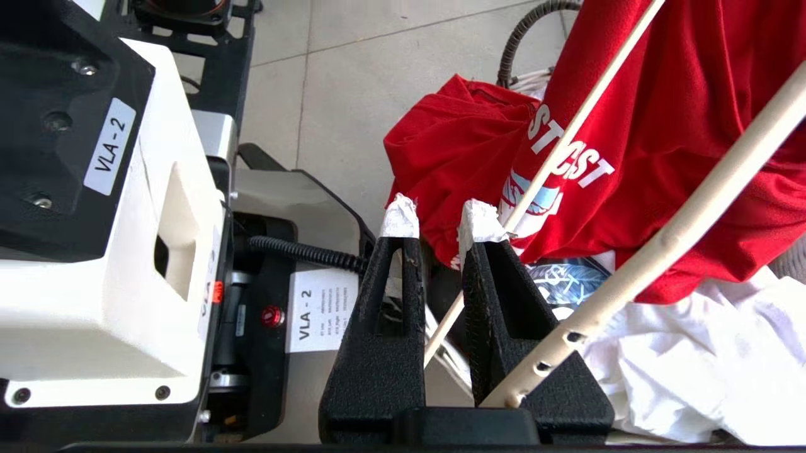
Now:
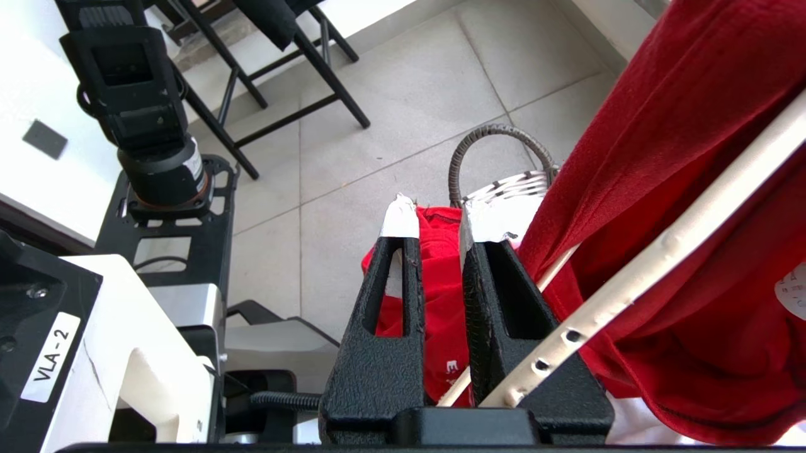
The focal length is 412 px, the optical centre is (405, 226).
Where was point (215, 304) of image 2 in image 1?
[230, 138]
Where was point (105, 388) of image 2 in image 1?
[153, 196]
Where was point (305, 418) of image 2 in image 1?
[304, 268]
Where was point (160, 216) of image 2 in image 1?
[168, 25]
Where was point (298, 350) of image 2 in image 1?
[301, 202]
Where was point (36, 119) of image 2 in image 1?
out of view
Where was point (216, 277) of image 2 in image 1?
[232, 109]
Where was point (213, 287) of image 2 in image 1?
[229, 118]
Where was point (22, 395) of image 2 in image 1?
[85, 182]
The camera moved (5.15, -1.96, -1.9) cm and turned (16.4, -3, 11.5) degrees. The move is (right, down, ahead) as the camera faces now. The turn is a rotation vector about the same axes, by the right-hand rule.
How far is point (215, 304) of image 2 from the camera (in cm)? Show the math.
Match in image 1: (230, 138)
Lens distortion: small
Without the rotation = (230, 138) rotated by (-16.4, 3, -11.5) degrees = (254, 291)
Disparity in x = 254 − 215 = 39 px
Pixels from centre = 254 − 405 = -151 px
Depth = (focal length × move right − pixels from centre × move ahead) ÷ disparity = (412 × 5.15 − (-151) × (-1.9)) ÷ 39 = (2121.8 − 286.9) ÷ 39 = 1834.9 ÷ 39 = 47.0 cm
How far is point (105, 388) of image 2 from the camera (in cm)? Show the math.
Match in image 1: (153, 196)
Lens distortion: small
Without the rotation = (153, 196) rotated by (-16.4, 3, -11.5) degrees = (184, 364)
Disparity in x = 184 − 105 = 79 px
Pixels from centre = 184 − 405 = -221 px
Depth = (focal length × move right − pixels from centre × move ahead) ÷ disparity = (412 × 5.15 − (-221) × (-1.9)) ÷ 79 = (2121.8 − 419.9) ÷ 79 = 1701.9 ÷ 79 = 21.5 cm
